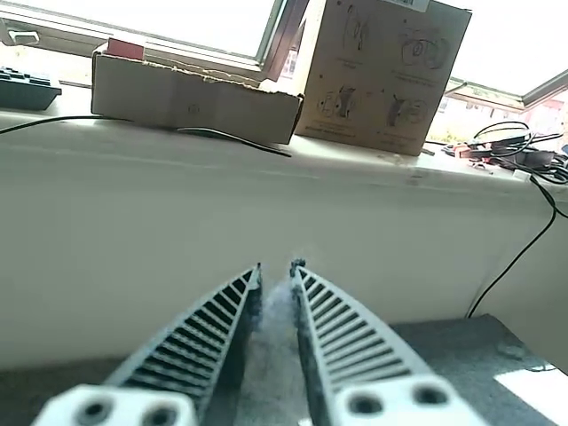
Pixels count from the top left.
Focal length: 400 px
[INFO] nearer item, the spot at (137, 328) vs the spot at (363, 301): the spot at (137, 328)
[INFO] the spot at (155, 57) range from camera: 72 cm
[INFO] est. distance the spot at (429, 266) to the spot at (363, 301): 12 cm
